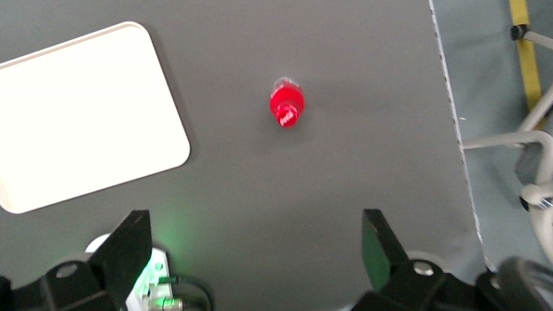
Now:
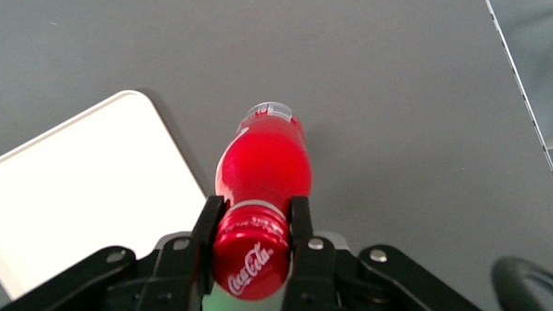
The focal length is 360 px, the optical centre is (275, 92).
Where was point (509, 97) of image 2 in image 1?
[435, 77]
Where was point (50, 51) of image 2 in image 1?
out of view
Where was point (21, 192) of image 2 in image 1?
[18, 97]
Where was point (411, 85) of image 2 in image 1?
[363, 55]
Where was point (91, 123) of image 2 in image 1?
[93, 46]
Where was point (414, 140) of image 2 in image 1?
[358, 100]
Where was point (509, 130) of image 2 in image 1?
[431, 103]
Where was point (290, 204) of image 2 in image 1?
on the gripper
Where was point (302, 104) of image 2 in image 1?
[274, 57]
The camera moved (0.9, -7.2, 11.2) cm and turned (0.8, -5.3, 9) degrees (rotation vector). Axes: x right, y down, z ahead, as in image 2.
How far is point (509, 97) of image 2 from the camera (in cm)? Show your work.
In image 1: (435, 77)
Lens distortion: small
Without the rotation = (435, 77) rotated by (-0.8, 5.3, -9) degrees = (472, 53)
Parallax in y = 53 − 97 = -44 px
Pixels from centre = 53 − 92 = -39 px
Depth = (focal length × move down − pixels from centre × move ahead) / parallax = (360 × (-7.2) − (-39) × 11.2) / (-44) = (-2592 − (-436.8)) / (-44) = -2155.2 / (-44) = 49.0 cm
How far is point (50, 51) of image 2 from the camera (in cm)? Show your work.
In image 1: out of view, so can't triangulate
Estimated depth ≈ 52.4 cm
